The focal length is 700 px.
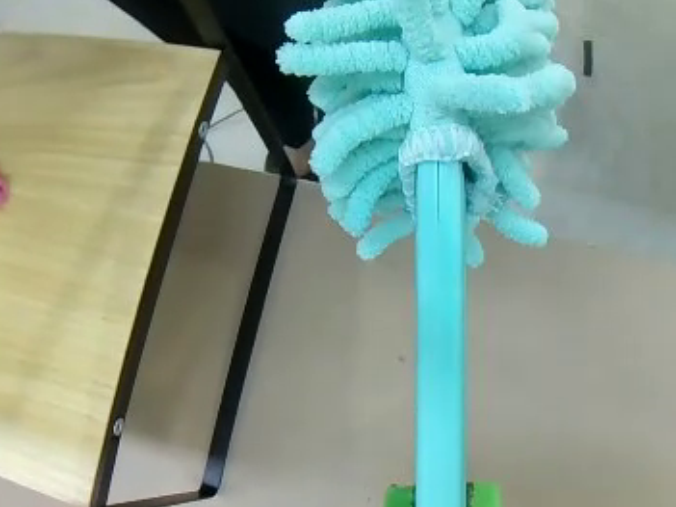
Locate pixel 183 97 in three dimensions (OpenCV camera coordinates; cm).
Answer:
(-6.6, -6.7, 29.0)

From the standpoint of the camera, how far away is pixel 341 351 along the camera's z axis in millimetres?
416

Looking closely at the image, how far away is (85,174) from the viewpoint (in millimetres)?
288

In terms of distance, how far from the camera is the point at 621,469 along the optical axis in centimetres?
37.9

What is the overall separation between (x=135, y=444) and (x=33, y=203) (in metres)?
0.19

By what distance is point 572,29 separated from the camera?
143.6 cm

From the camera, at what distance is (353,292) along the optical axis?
0.42 meters

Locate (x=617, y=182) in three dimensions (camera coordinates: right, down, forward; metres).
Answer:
(0.569, -0.155, 1.345)

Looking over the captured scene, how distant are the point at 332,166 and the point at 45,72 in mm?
216

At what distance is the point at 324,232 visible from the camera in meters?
0.44

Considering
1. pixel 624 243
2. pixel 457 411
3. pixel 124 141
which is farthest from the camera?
pixel 624 243

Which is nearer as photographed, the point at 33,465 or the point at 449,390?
the point at 449,390

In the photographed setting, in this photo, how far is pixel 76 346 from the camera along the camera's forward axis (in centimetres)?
26.9

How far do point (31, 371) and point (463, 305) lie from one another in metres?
0.21

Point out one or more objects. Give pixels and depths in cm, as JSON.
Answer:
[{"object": "duster", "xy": [432, 35], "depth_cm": 13.8}]

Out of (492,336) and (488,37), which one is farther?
(492,336)

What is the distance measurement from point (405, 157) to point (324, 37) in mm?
33

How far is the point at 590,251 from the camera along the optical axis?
41.3 cm
